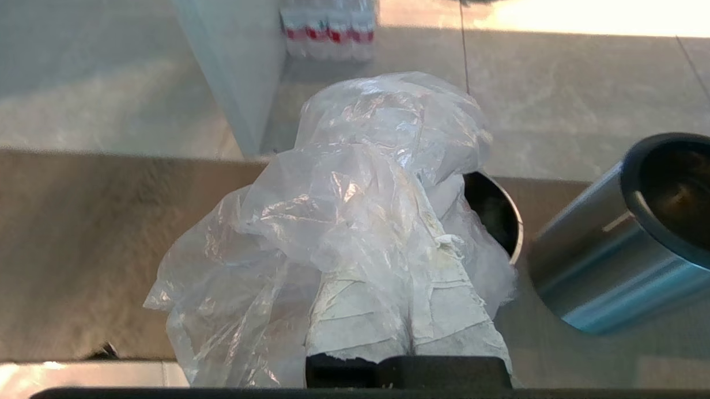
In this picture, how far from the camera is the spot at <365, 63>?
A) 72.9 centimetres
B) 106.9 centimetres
B
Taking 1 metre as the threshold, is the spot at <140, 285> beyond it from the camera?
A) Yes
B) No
B
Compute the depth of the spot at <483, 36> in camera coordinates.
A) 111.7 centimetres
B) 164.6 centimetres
A
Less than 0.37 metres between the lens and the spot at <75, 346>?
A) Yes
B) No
B
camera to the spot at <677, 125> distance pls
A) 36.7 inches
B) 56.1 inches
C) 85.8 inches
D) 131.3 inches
A
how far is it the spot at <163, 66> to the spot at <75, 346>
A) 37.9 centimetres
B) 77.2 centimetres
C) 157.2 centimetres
B
